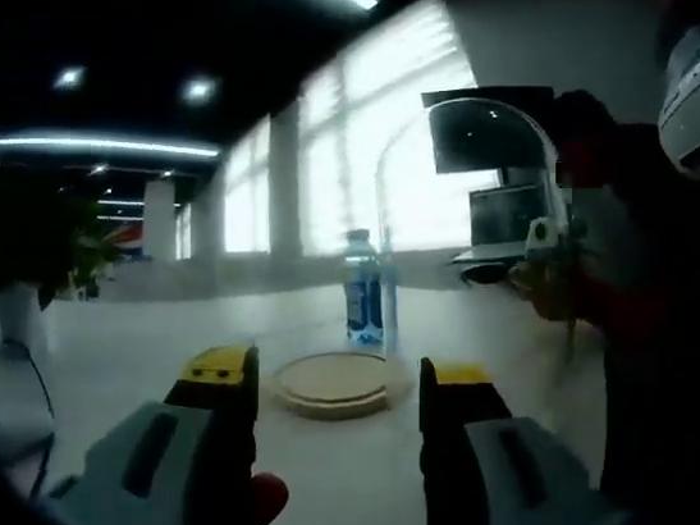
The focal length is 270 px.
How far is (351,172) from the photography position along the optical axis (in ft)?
6.96

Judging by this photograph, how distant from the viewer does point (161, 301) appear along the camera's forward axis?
915 mm

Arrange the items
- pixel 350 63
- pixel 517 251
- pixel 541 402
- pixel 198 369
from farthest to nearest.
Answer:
1. pixel 350 63
2. pixel 517 251
3. pixel 541 402
4. pixel 198 369

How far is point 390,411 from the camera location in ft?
0.81

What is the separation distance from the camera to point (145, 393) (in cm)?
23.1

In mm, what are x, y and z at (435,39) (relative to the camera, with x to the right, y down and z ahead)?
(631, -1551, 1355)

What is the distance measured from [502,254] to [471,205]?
36.7 cm

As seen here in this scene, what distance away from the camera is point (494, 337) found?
0.42 m

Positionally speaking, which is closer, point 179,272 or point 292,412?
point 292,412

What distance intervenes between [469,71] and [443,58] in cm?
24.1

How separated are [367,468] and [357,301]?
0.33 meters

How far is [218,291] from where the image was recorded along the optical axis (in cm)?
110.2

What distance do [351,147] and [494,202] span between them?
4.680 feet

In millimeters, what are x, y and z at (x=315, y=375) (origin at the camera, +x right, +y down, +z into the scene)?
(-42, 142, 316)

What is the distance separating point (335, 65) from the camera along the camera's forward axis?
2.15 meters

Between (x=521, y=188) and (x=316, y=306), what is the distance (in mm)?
920

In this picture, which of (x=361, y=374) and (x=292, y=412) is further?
(x=361, y=374)

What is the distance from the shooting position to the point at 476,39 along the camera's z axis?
1145 millimetres

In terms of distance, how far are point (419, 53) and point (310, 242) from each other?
1.93 metres

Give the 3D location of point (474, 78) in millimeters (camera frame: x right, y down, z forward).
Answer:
(779, -1096, 1246)

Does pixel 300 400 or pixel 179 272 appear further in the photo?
pixel 179 272

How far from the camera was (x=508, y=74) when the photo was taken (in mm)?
1073

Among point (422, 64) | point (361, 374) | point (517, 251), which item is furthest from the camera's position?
point (422, 64)
